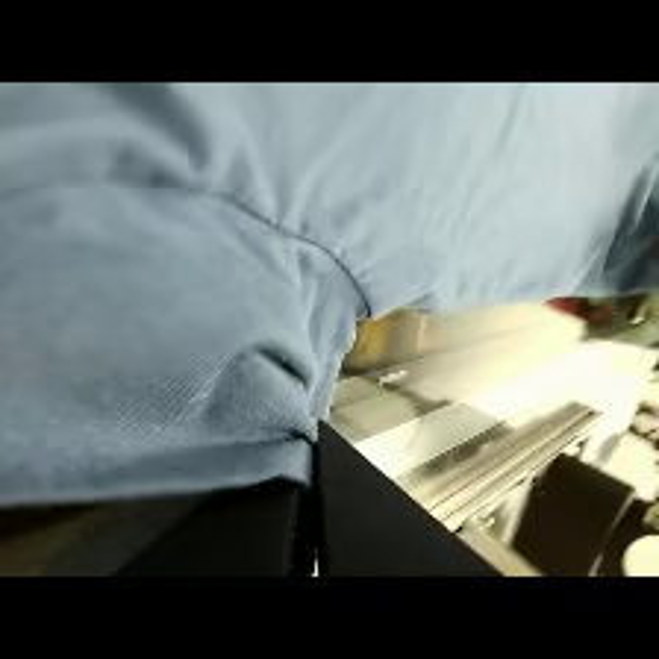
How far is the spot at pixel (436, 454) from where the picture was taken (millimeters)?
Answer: 450 mm
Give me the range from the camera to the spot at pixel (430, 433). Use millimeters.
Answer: 422 mm
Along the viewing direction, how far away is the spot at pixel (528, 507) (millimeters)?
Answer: 630 mm
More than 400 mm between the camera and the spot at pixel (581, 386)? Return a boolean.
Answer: true
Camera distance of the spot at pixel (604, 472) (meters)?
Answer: 0.641 m
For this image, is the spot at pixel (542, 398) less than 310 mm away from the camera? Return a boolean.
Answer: false
